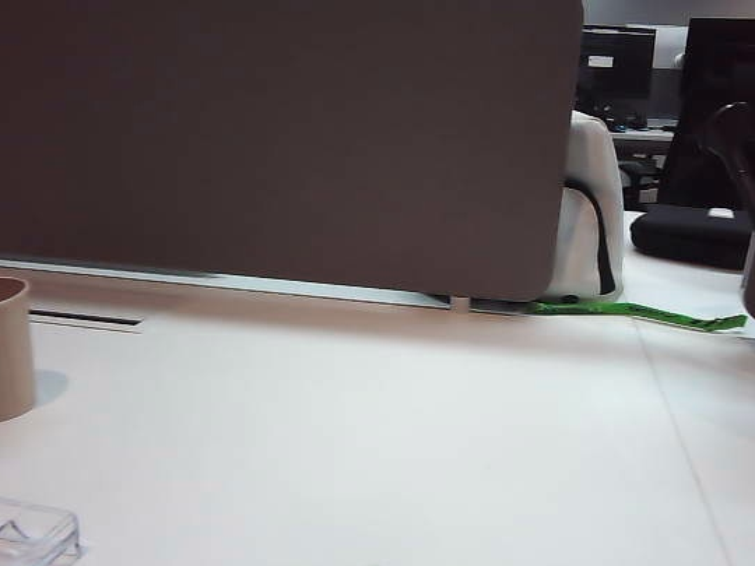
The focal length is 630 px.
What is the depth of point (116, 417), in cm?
48.4
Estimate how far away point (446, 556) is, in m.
0.36
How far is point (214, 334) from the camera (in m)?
0.64
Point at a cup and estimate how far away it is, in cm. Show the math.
Location: (6, 373)
Opposite edges: (5, 277), (5, 418)
Span in pixels = 418 − 277 = 141 px
Actual span ≈ 10.8 cm
Depth = focal length × actual span / span in pixels = 630 × 10.8 / 141 = 48.3 cm
